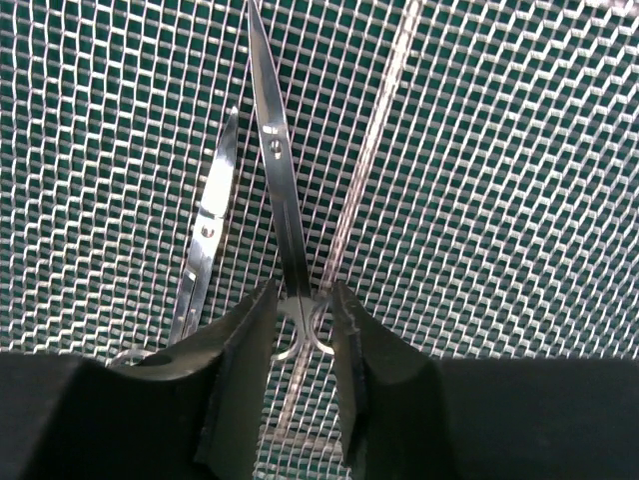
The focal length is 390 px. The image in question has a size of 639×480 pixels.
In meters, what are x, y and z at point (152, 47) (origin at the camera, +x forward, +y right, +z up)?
(0.130, -0.056, 0.066)

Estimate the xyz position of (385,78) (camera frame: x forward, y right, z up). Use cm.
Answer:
(13.4, 2.3, 5.8)

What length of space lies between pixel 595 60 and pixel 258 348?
148 mm

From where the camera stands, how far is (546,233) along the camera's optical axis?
155mm

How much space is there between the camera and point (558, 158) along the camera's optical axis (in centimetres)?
14.4

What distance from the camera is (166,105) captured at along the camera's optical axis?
0.136m

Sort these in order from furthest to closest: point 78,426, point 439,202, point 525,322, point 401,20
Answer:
point 525,322, point 439,202, point 401,20, point 78,426

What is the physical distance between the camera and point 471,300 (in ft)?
0.545

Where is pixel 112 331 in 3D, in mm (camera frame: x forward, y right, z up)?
(168, -90, -37)

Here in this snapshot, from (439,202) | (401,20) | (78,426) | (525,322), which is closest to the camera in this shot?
(78,426)

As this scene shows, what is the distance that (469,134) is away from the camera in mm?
141

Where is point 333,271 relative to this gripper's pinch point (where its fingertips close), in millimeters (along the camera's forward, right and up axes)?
(10, 12, 6)

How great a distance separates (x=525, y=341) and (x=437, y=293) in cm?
4.8

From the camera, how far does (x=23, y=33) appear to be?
12.8 cm

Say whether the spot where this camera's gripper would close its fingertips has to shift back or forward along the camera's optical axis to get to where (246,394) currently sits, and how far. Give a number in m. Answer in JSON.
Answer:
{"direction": "back", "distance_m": 0.052}

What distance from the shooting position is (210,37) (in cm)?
12.9

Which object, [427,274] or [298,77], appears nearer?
[298,77]

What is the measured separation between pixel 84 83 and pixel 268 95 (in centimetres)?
6.3

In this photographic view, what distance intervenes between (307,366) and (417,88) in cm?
12.3

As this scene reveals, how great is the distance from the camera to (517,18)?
12.8 centimetres

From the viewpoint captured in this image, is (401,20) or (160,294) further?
(160,294)

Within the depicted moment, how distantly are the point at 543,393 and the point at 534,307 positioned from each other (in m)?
0.155

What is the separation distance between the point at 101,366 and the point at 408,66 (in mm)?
130

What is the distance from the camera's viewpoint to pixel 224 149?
5.51 inches

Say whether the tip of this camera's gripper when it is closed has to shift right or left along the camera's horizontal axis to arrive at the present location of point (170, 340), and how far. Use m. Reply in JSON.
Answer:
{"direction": "left", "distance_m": 0.058}

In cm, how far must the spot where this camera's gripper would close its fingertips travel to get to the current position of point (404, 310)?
4.7

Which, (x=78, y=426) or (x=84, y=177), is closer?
(x=78, y=426)
